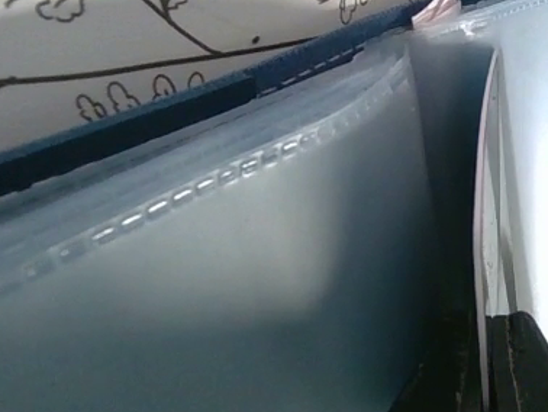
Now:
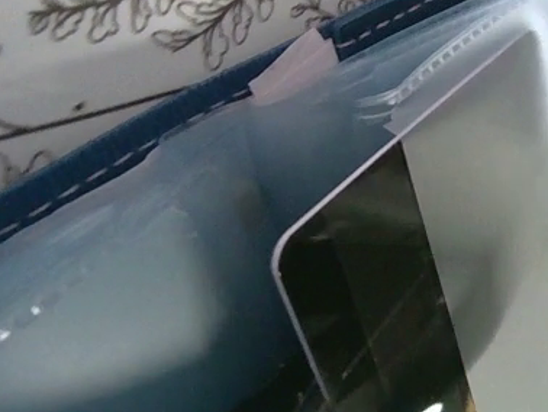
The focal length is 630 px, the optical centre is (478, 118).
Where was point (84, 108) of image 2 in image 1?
[259, 42]
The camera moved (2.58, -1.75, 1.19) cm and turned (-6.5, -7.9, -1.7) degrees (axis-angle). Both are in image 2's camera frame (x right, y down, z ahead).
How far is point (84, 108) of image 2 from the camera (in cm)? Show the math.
Same point in image 1: (259, 42)
Lens distortion: small
With the camera's turn undone = (259, 42) rotated by (6.5, 7.9, 1.7) degrees = (352, -33)
Disparity in x = 352 - 84 = 268 px
Pixels from centre = 352 - 478 = -126 px
Depth = (focal length * move right - pixels from centre * move ahead) / disparity = (630 * 2.58 - (-126) * 1.19) / 268 = (1625.4 - (-149.94)) / 268 = 1775.34 / 268 = 6.6 cm
